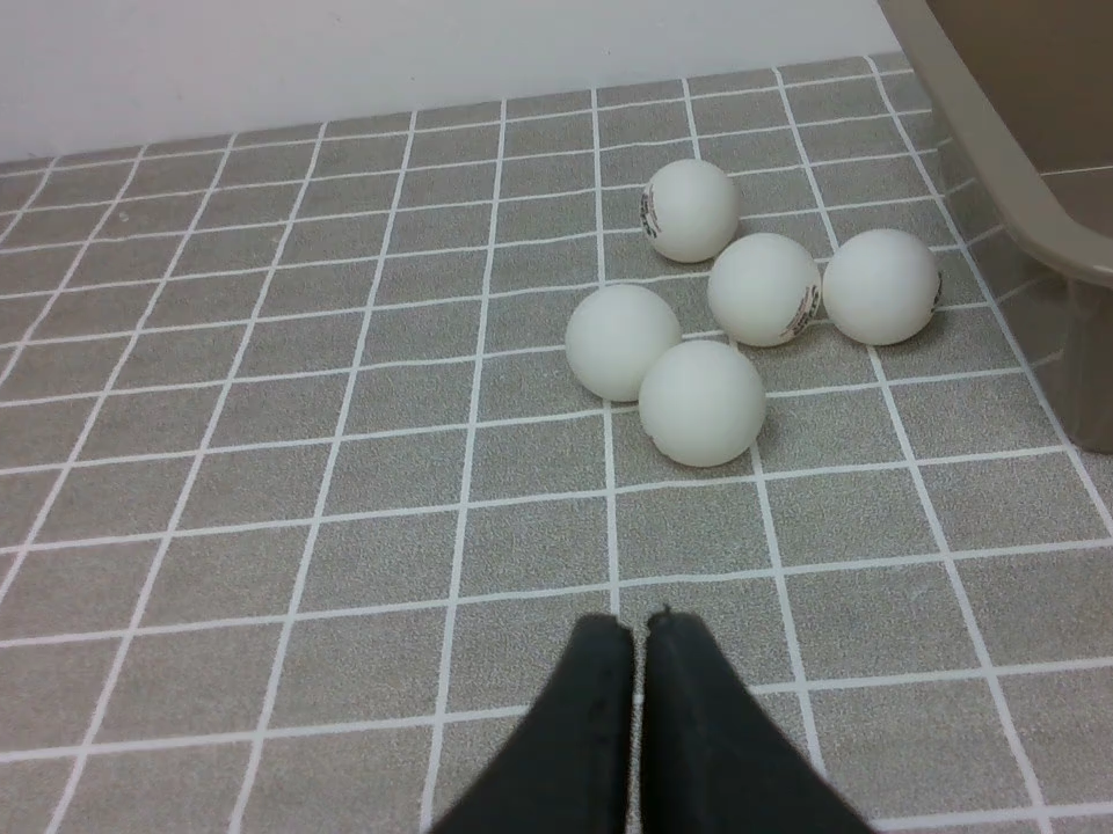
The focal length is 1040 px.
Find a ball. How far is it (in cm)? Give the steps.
Location: (700, 407)
Opposite edges: (702, 339), (702, 466)
Size in the image = 466 - 339 = 127 px
Actual size: about 4.0 cm
Distance from the camera = focal length * actual size / size in the image = 1040 * 4.0 / 127 = 32.8 cm
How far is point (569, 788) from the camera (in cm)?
8.0
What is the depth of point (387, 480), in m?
0.34
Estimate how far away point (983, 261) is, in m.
0.40
